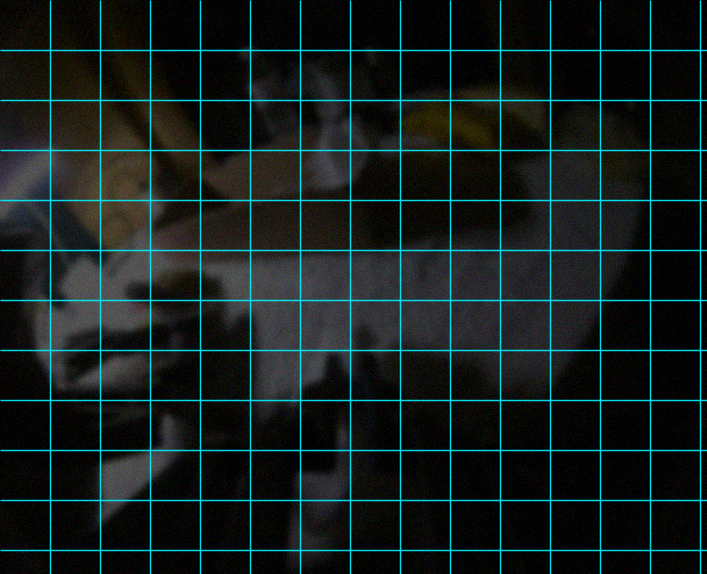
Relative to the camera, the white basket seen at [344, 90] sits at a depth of 0.40 m.
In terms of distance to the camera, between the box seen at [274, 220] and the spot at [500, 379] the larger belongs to the box seen at [274, 220].
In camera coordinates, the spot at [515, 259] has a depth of 0.17 m.
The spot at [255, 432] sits 0.15 m from the camera.
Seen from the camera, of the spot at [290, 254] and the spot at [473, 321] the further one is the spot at [290, 254].
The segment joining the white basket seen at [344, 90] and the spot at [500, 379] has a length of 0.50 m.
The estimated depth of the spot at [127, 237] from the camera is 0.42 m.
